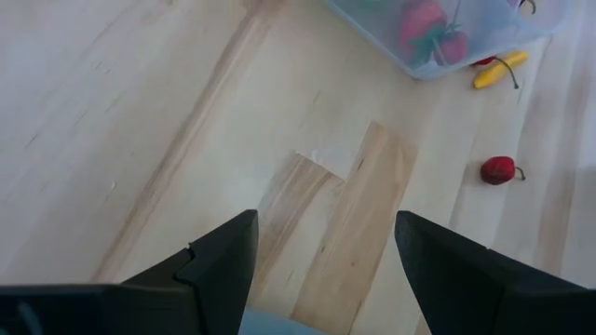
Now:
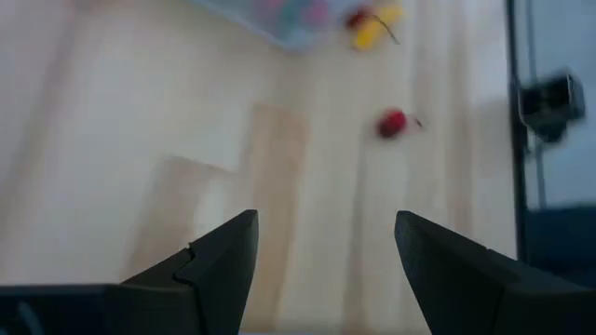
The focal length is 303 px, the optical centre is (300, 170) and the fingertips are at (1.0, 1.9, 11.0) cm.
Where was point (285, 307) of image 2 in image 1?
[366, 315]
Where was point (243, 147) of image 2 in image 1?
[356, 160]
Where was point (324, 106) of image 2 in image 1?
[434, 137]
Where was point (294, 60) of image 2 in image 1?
[416, 89]
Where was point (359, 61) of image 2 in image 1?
[476, 101]
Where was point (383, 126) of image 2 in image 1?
[487, 168]
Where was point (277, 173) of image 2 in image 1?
[381, 191]
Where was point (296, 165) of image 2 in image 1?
[399, 186]
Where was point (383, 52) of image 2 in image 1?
[500, 95]
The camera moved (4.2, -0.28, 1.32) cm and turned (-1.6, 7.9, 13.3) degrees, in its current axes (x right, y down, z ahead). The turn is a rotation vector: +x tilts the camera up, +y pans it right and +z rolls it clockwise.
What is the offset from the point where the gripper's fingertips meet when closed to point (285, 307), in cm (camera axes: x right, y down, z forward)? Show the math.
Same point in image 1: (366, 315)
Lens distortion: small
With the camera's turn undone = (366, 315) rotated by (1.6, -7.9, -13.3) degrees = (352, 288)
Shift in x = 352 - 285 = 67 px
Pixels from centre = 352 - 300 = 52 px
Depth = (focal length · move right - pixels from centre · move ahead) / shift = (303 · 4.2 - 52 · 1.32) / 67 = (1272.6 - 68.64) / 67 = 1203.96 / 67 = 18.0 cm
Right of the camera = (x - centre x) · depth / focal length = (285 - 300) · 18.0 / 303 = -0.9 cm
Down from the camera = (y - centre y) · depth / focal length = (307 - 170) · 18.0 / 303 = 8.1 cm
Offset = (right, down, depth) - fingertips = (-0.9, 8.1, 18.0) - (1.0, 1.9, 11.0) = (-1.9, 6.2, 7.0) cm
Between the fingers? no
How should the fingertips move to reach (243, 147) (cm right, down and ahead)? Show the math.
Same point in image 1: (356, 160)
Lens distortion: small
With the camera's turn undone = (356, 160) rotated by (1.6, -7.9, -13.3) degrees = (309, 144)
Shift in x = 309 - 243 = 66 px
Pixels from centre = 309 - 300 = 9 px
Depth = (focal length · move right - pixels from centre · move ahead) / shift = (303 · 4.2 - 9 · 1.32) / 66 = (1272.6 - 11.88) / 66 = 1260.72 / 66 = 19.1 cm
Right of the camera = (x - centre x) · depth / focal length = (243 - 300) · 19.1 / 303 = -3.6 cm
Down from the camera = (y - centre y) · depth / focal length = (147 - 170) · 19.1 / 303 = -1.4 cm
Offset = (right, down, depth) - fingertips = (-3.6, -1.4, 19.1) - (1.0, 1.9, 11.0) = (-4.6, -3.3, 8.1) cm
Between the fingers? no
